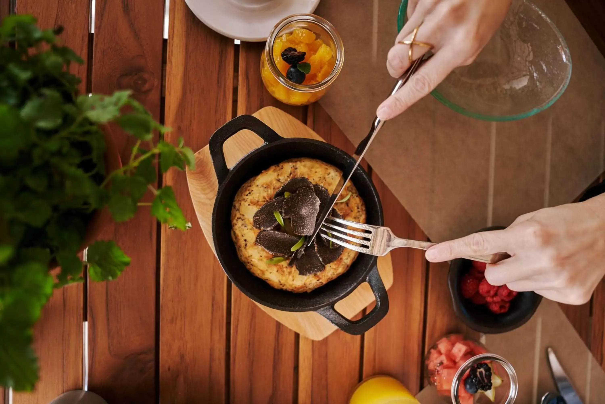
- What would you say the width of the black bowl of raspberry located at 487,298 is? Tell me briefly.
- Close to 9.4 cm.
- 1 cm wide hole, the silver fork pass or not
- no
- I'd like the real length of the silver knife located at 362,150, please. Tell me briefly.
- I'd say 20.1 cm.
